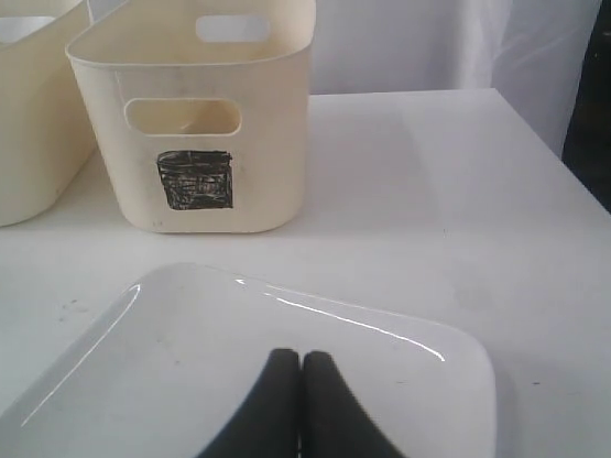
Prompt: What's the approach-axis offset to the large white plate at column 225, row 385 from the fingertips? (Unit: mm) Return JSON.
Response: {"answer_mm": 176}

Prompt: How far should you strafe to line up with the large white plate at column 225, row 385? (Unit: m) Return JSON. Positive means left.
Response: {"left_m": 0.043}

